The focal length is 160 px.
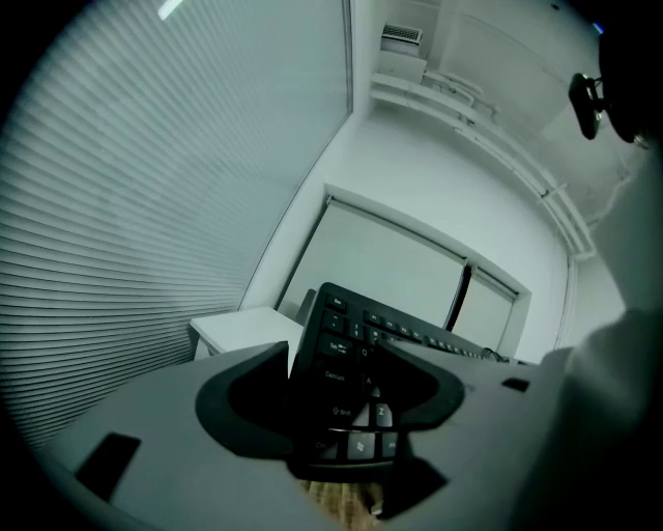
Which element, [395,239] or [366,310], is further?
[395,239]

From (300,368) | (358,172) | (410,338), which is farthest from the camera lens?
(358,172)

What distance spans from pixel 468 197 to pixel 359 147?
0.553 m

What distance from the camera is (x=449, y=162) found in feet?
1.705

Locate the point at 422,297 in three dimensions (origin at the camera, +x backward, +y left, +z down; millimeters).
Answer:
(-699, -443, 158)

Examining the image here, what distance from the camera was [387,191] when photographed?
0.563 m

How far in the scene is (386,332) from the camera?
11.1cm

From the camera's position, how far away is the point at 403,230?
2.049 ft

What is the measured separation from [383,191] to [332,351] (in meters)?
0.618

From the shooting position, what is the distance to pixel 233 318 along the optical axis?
0.335 m

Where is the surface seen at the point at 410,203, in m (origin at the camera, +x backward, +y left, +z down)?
(-0.576, -0.322, -0.250)

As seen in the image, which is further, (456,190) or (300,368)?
(456,190)

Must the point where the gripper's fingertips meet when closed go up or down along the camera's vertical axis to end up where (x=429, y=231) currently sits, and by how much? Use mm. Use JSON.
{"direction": "up", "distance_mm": 201}

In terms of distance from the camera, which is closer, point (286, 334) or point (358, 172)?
point (286, 334)

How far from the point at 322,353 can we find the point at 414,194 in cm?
68.2

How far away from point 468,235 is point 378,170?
53.6 cm

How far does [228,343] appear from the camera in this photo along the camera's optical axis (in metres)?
0.277

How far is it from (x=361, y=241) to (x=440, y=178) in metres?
0.451

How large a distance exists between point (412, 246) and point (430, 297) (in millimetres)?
285

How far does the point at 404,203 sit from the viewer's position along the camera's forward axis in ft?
1.891

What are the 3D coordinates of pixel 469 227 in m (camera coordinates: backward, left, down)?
(-0.601, -0.665, -0.181)

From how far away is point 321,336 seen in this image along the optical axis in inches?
3.83

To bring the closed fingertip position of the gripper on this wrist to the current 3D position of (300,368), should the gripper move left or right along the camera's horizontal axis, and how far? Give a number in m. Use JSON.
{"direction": "left", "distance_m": 0.025}

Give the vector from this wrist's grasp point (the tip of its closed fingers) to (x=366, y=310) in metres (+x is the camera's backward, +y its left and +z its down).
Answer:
(-0.010, -0.019, -0.017)

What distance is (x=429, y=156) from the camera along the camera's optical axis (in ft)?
1.699

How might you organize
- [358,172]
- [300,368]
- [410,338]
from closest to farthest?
[300,368]
[410,338]
[358,172]

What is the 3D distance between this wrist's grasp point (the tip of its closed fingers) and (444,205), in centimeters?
74.5
